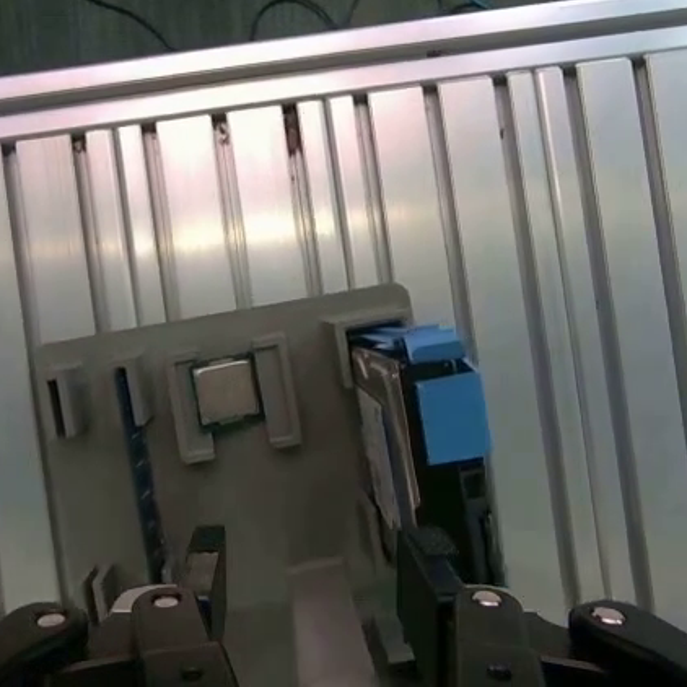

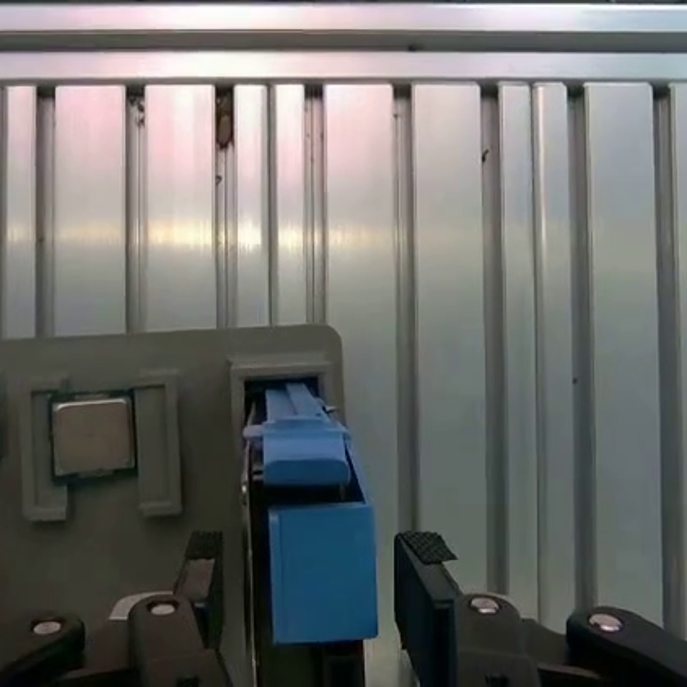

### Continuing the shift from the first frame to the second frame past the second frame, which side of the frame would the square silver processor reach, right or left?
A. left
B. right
A. left

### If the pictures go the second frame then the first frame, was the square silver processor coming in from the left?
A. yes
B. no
A. yes

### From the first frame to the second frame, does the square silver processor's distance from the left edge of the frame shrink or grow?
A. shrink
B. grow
A. shrink

